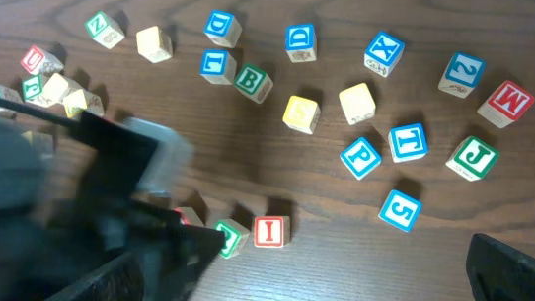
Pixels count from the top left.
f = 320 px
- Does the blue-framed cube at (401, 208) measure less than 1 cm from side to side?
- No.
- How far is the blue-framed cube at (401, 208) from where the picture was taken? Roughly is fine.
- It's roughly 30 cm from the lens.
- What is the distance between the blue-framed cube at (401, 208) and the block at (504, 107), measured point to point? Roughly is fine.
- Around 14 cm, point to point.
